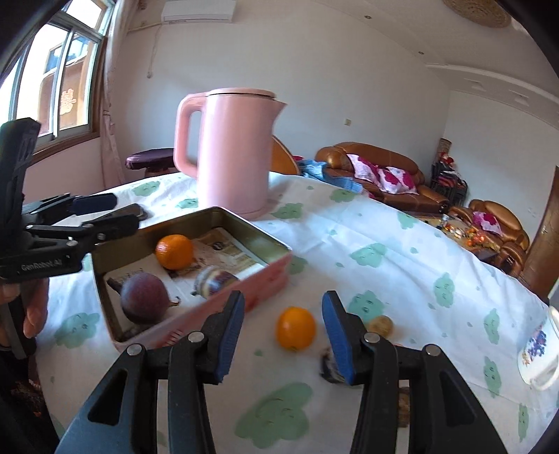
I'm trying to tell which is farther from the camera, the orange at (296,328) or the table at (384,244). The table.
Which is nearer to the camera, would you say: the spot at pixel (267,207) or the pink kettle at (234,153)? The pink kettle at (234,153).
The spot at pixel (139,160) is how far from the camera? 4.9 ft.
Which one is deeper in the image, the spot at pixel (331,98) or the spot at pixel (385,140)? The spot at pixel (385,140).
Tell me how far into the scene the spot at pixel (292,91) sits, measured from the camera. 6.8 ft.
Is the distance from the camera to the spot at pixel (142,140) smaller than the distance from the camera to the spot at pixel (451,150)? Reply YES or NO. YES.
